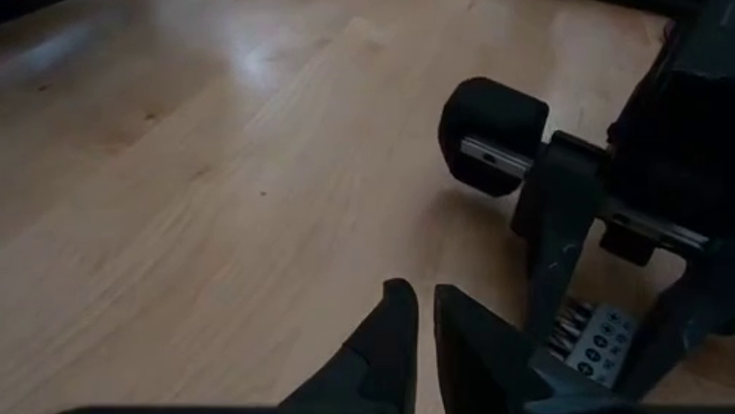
Query: Which is closer to the camera if you compare point x=232, y=348 and point x=485, y=73?
Result: Point x=232, y=348.
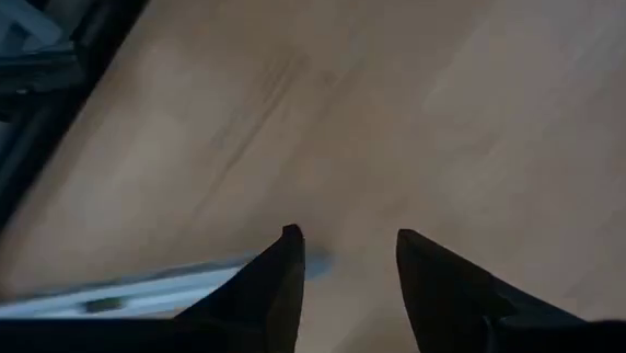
Query: Which is closer to the camera if you compare point x=12, y=225 and point x=591, y=271?
Result: Point x=591, y=271.
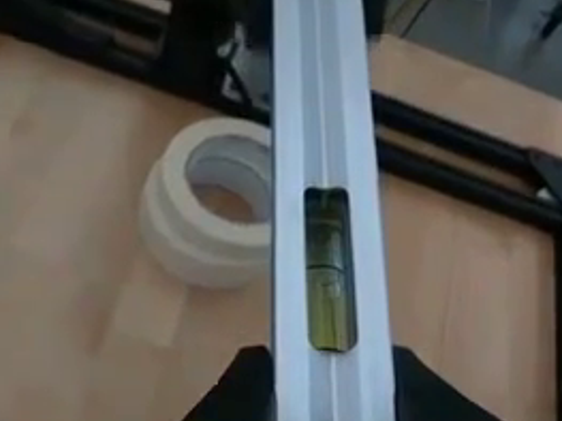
Query: Which is closer to the camera if you compare point x=407, y=195 and point x=139, y=212?
Result: Point x=139, y=212.
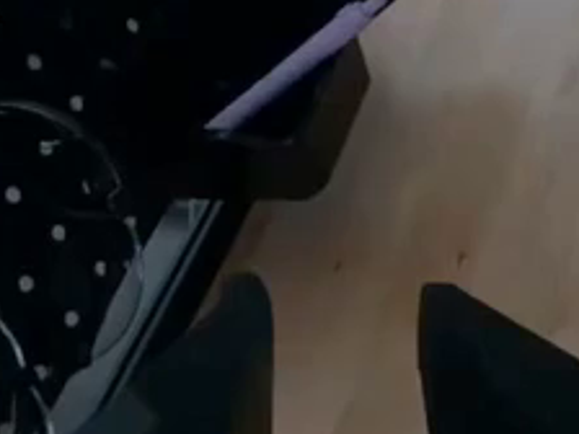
Query: Which is closer to the camera if you compare point x=531, y=375 and point x=246, y=117?
Result: Point x=531, y=375.
